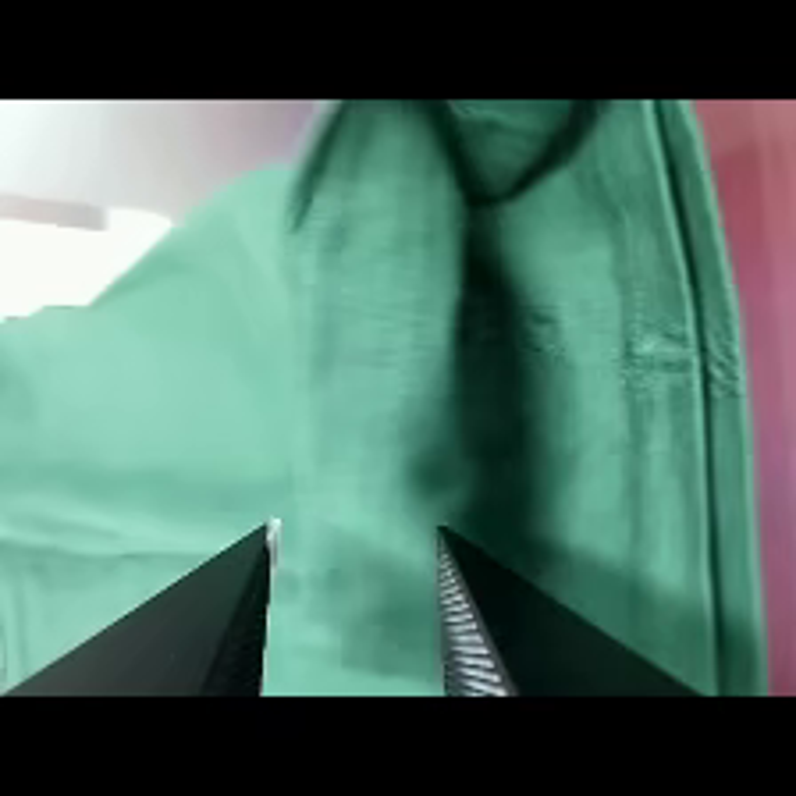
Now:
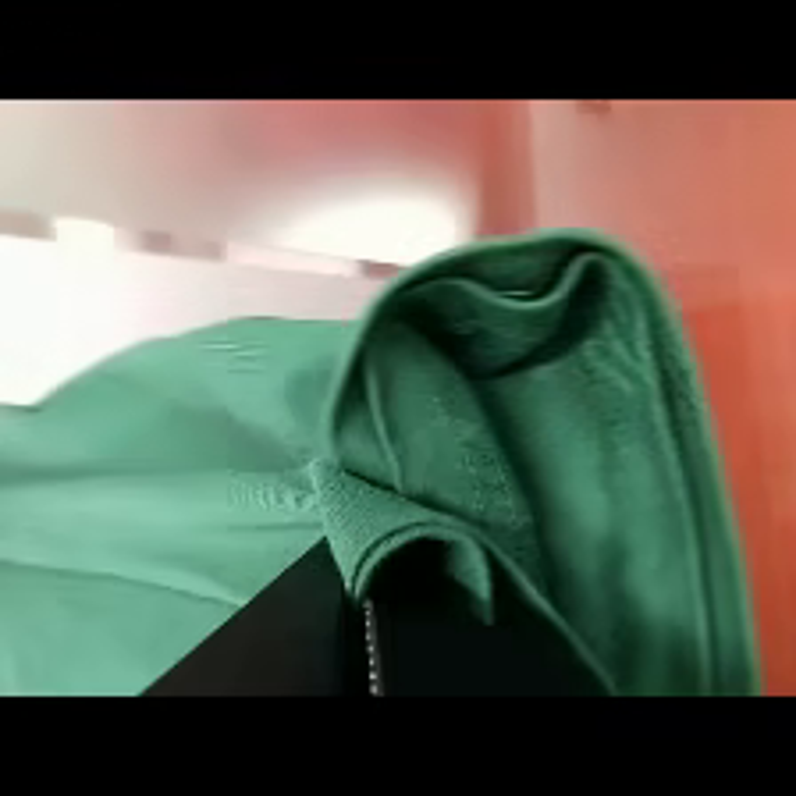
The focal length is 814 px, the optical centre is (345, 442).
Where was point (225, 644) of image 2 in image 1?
on the gripper
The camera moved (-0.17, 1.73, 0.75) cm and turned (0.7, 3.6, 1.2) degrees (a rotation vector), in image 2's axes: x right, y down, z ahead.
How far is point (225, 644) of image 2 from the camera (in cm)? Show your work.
Same point in image 1: it moves with the camera, so can't triangulate
Depth ≈ 13.5 cm
